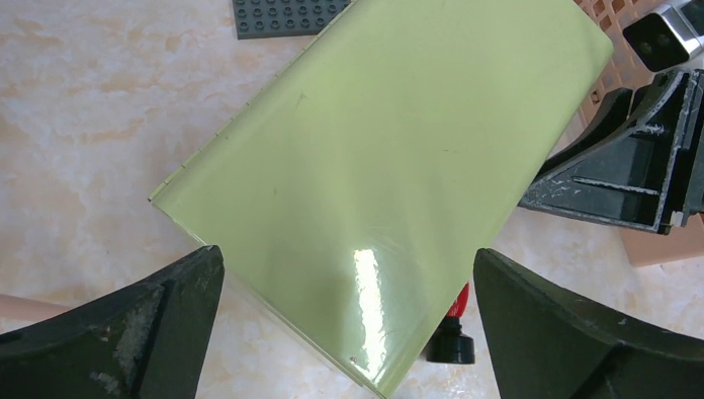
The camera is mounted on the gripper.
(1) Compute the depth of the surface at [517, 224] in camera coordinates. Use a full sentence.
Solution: Relative to the camera, the surface at [517, 224] sits at a depth of 446 millimeters.
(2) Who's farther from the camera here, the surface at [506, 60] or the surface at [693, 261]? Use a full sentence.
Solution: Comparing the surface at [693, 261] and the surface at [506, 60], the more distant object is the surface at [693, 261].
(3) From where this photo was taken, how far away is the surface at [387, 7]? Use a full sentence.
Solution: The camera sees the surface at [387, 7] at a depth of 248 millimeters.
